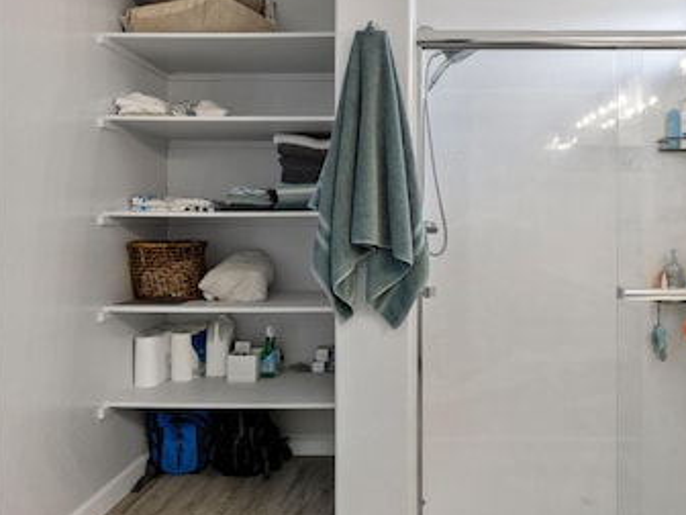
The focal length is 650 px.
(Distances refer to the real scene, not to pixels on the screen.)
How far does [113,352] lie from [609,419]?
73.7 inches

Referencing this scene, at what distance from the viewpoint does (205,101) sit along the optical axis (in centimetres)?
281

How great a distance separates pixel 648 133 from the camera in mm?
2034

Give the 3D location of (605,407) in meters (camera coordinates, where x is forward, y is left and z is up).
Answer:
(2.13, -0.90, -0.51)

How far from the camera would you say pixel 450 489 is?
2.10m

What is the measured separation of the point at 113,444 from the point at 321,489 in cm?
84

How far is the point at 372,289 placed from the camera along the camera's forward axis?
189 centimetres

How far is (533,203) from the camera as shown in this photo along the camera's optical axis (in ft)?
7.11

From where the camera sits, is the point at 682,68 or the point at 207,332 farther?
the point at 207,332

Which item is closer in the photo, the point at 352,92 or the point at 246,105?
the point at 352,92

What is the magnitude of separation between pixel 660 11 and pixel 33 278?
2.97m

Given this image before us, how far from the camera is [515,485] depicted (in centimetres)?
216

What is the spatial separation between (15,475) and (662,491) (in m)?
2.00

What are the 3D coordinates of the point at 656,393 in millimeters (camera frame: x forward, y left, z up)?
(2108, -1072, -464)

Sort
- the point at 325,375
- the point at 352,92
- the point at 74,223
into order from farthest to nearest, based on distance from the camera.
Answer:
the point at 325,375 > the point at 74,223 > the point at 352,92

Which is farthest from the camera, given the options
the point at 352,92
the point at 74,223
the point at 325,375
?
the point at 325,375

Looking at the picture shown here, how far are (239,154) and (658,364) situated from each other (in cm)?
199

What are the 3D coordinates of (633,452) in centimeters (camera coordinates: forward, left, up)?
(210, -99, -66)

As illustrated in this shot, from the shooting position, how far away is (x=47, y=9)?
84.9 inches

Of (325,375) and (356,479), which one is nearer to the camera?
(356,479)

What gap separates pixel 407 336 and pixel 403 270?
0.20 metres

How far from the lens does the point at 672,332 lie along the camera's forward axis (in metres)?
2.06

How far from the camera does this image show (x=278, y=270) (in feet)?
10.0
